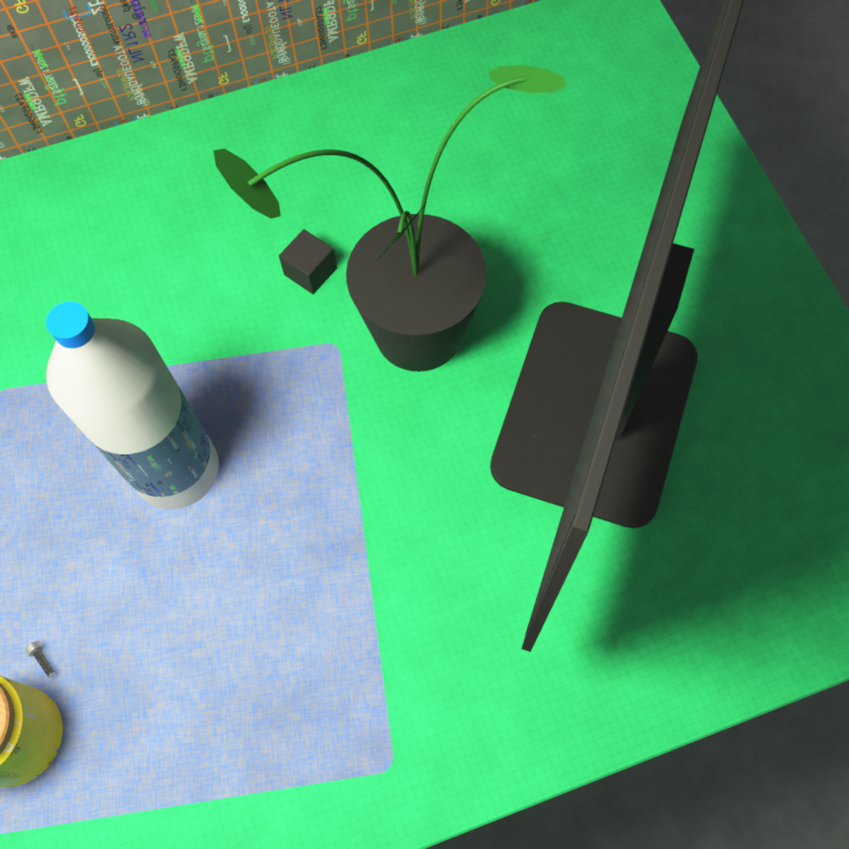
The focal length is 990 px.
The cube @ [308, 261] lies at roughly 1.040 m from the camera.
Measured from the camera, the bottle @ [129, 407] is 0.769 m away.
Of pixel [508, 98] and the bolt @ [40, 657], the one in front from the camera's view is the bolt @ [40, 657].
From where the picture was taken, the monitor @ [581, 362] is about 1.025 m away.
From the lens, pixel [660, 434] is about 0.993 m away.
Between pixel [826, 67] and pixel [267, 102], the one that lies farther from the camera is pixel [826, 67].
